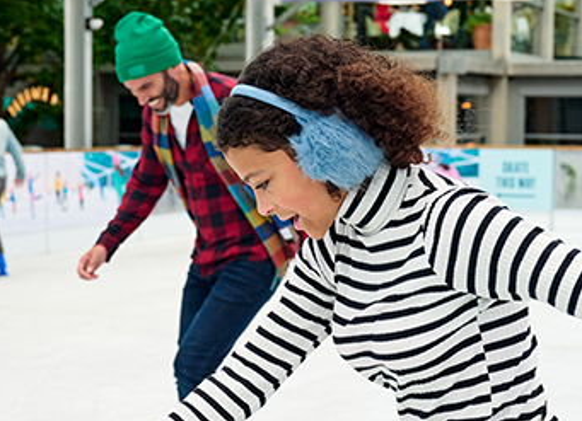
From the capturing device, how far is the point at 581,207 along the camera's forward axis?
40.1 feet

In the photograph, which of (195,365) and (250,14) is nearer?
(195,365)

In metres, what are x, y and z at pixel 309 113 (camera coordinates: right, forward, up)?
(0.02, 1.36, 0.12)

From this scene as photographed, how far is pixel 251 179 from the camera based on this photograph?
1.41 m

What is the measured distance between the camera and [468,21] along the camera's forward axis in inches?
933

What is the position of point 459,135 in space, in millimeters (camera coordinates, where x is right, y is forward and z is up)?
(230, 1560, 102)

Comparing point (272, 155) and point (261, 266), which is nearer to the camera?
point (272, 155)

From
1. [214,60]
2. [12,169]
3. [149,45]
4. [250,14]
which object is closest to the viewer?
[149,45]

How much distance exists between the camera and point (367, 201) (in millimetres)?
1369

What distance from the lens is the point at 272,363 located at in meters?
1.52

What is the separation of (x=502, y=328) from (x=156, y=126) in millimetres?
1836

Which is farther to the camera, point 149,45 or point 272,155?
point 149,45

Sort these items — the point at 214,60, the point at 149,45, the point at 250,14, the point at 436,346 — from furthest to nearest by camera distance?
the point at 214,60, the point at 250,14, the point at 149,45, the point at 436,346

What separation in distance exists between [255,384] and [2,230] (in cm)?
876

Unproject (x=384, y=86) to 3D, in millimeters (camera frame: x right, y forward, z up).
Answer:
(113, 1375, 150)

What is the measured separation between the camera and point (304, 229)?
1.45 meters

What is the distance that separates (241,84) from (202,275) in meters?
1.67

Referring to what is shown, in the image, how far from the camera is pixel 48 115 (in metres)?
21.1

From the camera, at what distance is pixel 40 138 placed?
24861mm

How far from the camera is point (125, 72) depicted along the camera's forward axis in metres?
2.87

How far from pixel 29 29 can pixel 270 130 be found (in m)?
18.8

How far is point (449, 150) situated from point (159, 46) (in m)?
10.2

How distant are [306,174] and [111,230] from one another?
77.6 inches
